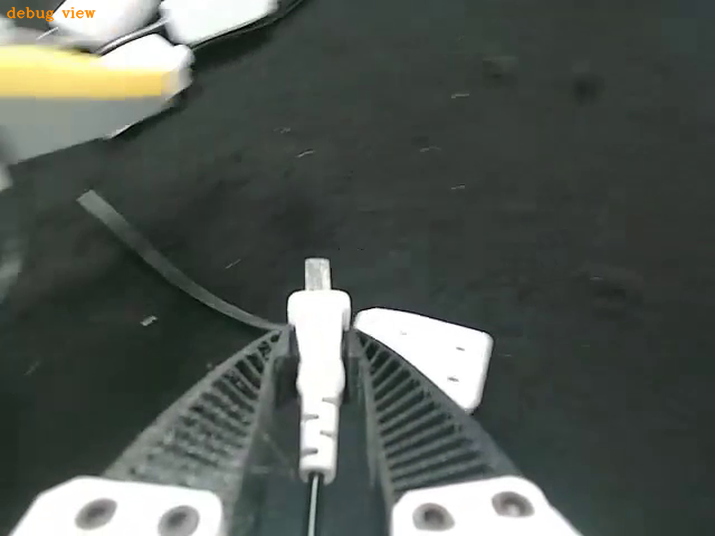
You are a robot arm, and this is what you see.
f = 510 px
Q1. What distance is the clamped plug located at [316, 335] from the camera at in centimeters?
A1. 12.7 cm

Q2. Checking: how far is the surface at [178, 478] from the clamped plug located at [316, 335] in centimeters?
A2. 5.4 cm

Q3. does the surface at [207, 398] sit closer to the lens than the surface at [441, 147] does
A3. yes

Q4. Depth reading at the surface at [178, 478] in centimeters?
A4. 7.9 cm

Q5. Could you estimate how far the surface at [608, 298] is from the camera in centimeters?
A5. 21.6 cm

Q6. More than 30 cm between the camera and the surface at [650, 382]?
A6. no

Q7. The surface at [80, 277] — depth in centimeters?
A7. 21.2 cm

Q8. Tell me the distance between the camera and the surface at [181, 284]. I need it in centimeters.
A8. 21.3 cm

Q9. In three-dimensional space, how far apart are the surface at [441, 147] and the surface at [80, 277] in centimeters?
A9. 17.2 cm

